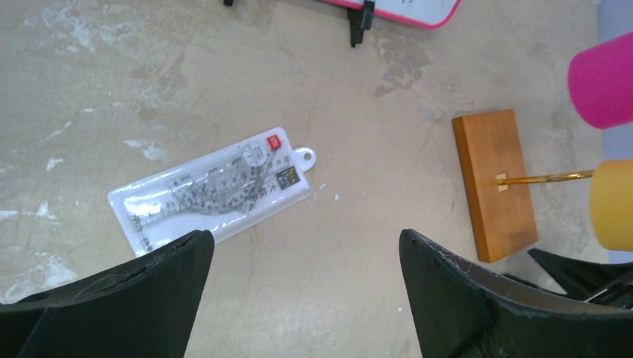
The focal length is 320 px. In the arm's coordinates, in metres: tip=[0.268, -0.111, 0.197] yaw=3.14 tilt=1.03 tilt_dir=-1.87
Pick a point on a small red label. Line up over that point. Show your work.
Small red label: at (273, 139)
Going straight down, the gripper lands at: (228, 229)
Offset right in the image ≈ 0.040 m
Offset up in the image ≈ 0.092 m
Image right, in the arm's axes = (cos(yaw), sin(yaw)) = (cos(3.14), sin(3.14)) = (-1.000, 0.002)
Image up, in the arm's axes = (-sin(yaw), cos(yaw)) = (-0.002, -1.000)
Move = offset right × image right + offset up × image up = 0.040 × (-1.000, 0.002) + 0.092 × (-0.002, -1.000) = (-0.040, -0.092) m
Target = tip + move = (0.268, -0.111) + (-0.040, -0.092) = (0.228, -0.203) m
Length of the move = √((-0.040)² + (-0.092)²) = 0.100 m
Already lined up (within 0.02 m)? 0.100 ≥ 0.02, so no
